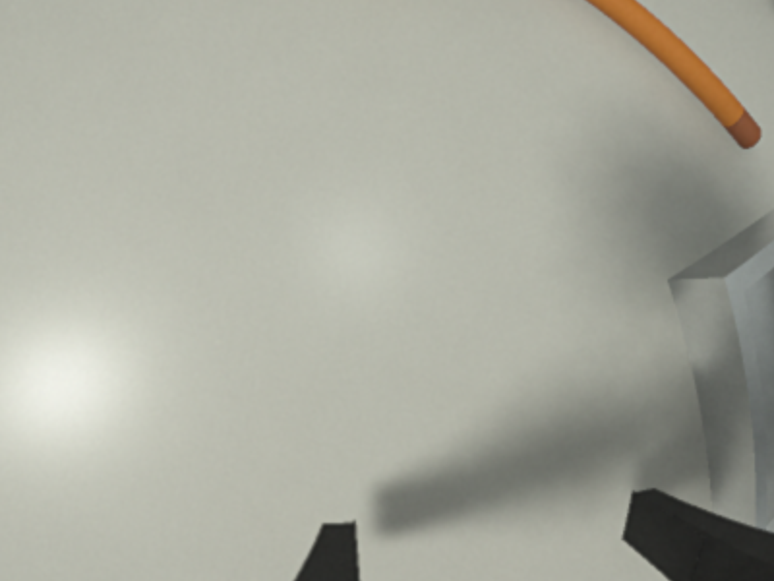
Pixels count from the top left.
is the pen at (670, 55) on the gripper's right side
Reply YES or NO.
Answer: YES
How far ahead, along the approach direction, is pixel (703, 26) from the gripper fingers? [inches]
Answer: 0.3 in
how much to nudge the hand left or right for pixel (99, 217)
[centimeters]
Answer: 9.5 cm to the left
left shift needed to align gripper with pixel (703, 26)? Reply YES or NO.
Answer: NO
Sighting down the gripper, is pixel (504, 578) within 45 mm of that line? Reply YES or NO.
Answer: YES
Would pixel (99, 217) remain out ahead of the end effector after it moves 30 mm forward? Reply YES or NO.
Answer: NO
